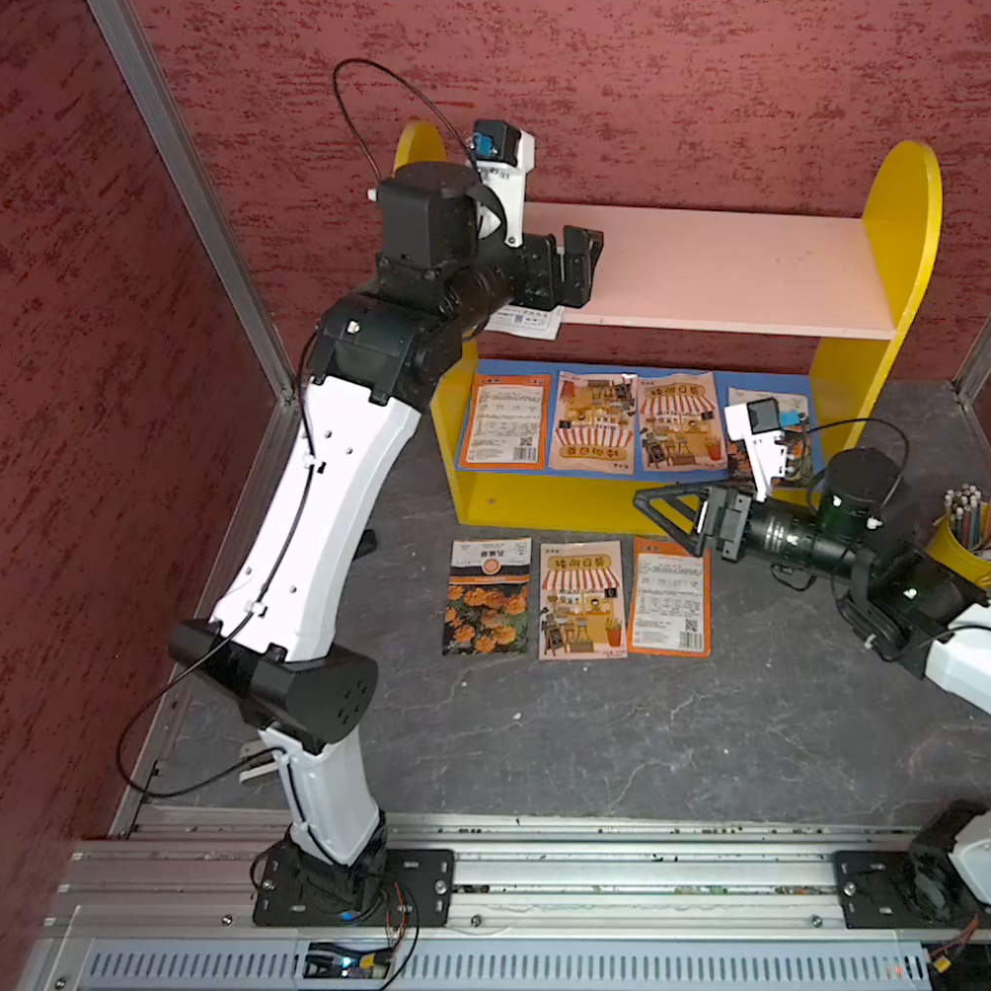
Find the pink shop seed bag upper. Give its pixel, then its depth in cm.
(580, 582), 98.4 cm
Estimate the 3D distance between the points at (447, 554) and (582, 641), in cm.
23.4
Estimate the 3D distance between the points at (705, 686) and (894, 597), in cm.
40.0
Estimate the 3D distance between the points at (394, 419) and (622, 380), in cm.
58.3
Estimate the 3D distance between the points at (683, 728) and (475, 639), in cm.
28.7
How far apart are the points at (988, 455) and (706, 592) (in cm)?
59.4
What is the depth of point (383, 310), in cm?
48.9
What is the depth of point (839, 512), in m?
0.558
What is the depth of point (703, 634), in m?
0.940
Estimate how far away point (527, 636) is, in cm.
93.8
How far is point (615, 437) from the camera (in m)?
0.965
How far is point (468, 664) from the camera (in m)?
0.915
